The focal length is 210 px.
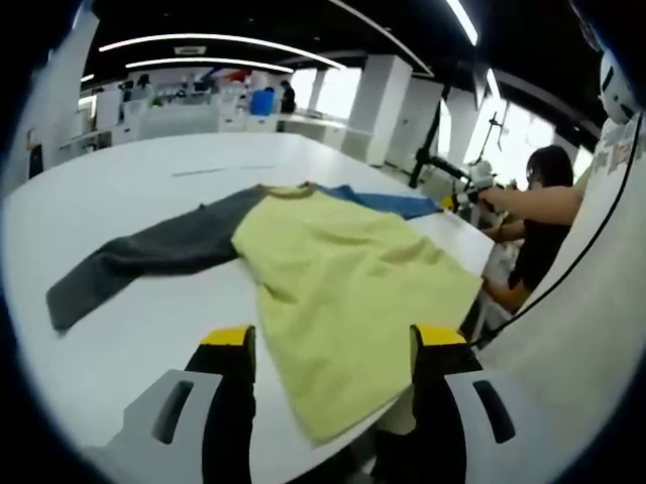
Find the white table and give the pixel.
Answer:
(131, 192)

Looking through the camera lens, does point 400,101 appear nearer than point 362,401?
No

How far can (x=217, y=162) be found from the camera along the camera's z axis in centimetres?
51.6

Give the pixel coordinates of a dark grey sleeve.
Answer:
(141,252)

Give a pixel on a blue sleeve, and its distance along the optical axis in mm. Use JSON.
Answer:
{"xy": [389, 201], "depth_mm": 540}

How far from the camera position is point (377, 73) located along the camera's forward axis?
329.1cm

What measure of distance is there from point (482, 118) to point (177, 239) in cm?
491.6

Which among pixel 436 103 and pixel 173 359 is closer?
pixel 173 359

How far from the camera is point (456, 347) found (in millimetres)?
78

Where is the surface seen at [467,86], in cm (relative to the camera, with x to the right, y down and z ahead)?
(286.8, -320.8, 293.8)

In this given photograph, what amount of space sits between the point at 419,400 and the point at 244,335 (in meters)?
0.087

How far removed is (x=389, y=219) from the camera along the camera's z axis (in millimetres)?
396

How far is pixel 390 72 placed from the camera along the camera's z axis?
10.140ft

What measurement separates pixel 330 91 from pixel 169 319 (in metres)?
6.148

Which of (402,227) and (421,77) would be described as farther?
(421,77)

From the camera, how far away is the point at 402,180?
3917 mm

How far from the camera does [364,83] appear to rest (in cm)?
356.6

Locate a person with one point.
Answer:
[545, 217]

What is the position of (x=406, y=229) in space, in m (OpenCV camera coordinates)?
(0.139, -0.018, 0.382)

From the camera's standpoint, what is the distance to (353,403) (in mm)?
140

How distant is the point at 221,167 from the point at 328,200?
30.4 cm
